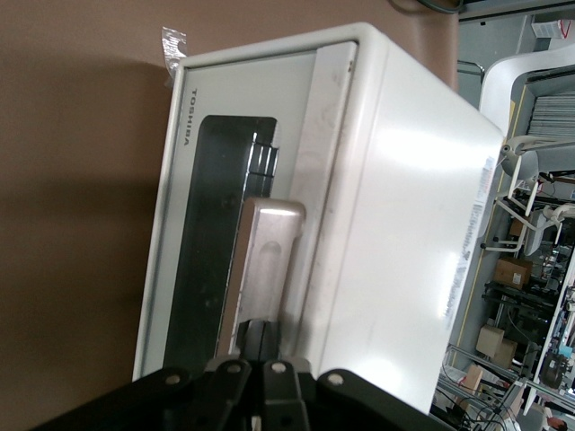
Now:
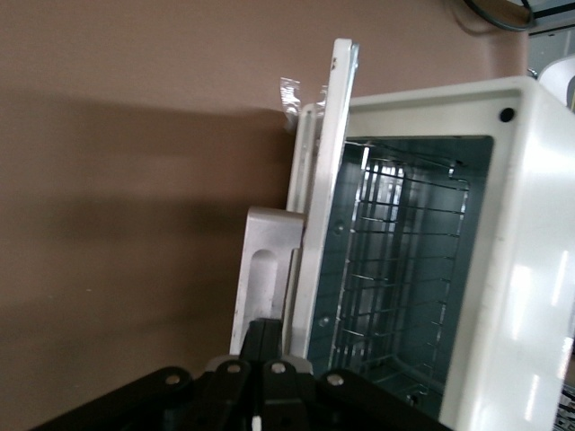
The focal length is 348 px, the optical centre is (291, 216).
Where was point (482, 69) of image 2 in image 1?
[410, 50]
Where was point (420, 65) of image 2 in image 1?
hidden
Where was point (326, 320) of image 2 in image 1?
hidden
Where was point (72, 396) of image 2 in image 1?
out of view
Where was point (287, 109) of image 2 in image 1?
[171, 65]
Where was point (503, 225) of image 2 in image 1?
[334, 195]
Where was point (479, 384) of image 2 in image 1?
hidden
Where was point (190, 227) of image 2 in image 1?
[35, 190]
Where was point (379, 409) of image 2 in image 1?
on the gripper
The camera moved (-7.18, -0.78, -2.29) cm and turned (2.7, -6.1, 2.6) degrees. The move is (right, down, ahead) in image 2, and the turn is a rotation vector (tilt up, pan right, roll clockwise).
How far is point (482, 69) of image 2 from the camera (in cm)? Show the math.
Same point in image 1: (410, 50)
Lens distortion: small
With the camera's turn undone = (410, 50) rotated by (-2.7, 6.1, -2.6) degrees = (442, 57)
Parallax in x = 442 − 482 = -40 px
Pixels from centre = 442 − 291 = 151 px
Depth = (focal length × move right − pixels from centre × move ahead) / parallax = (348 × (-7.18) − 151 × (-2.29)) / (-40) = (-2498.64 − (-345.79)) / (-40) = -2152.85 / (-40) = 53.8 cm
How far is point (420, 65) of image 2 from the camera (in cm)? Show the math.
Same point in image 1: hidden, so can't triangulate
Estimated depth ≈ 45.3 cm
